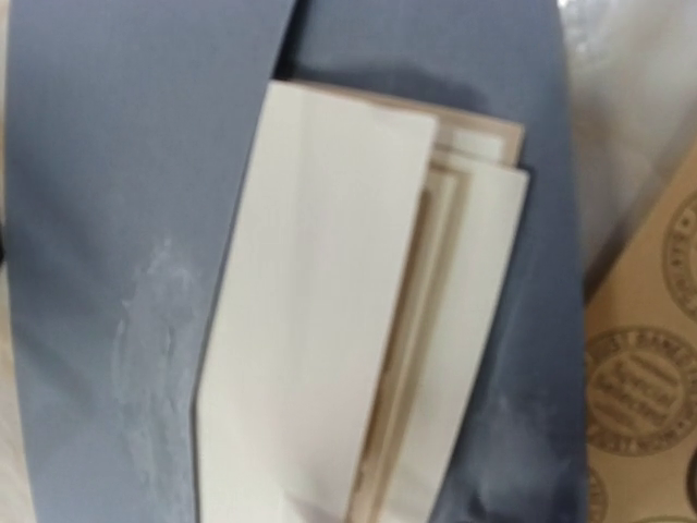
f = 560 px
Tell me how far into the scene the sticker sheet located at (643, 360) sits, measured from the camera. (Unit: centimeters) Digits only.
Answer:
8.3
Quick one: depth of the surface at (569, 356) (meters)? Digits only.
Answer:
0.087
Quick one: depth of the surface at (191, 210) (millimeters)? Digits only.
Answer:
111
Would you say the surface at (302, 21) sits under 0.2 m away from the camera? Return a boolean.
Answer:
true
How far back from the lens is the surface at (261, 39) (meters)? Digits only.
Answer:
0.096
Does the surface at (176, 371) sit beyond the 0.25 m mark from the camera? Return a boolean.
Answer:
false
